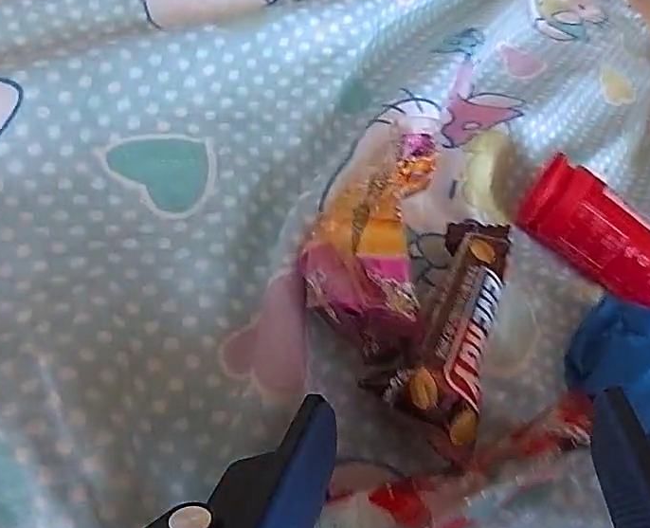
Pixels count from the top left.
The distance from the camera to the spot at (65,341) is 4.7 inches.
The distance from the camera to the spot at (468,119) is 8.5 inches.
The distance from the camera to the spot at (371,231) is 5.6 inches.
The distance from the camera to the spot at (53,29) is 6.3 inches.
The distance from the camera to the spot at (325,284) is 5.3 inches.
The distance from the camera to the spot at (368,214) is 5.8 inches.
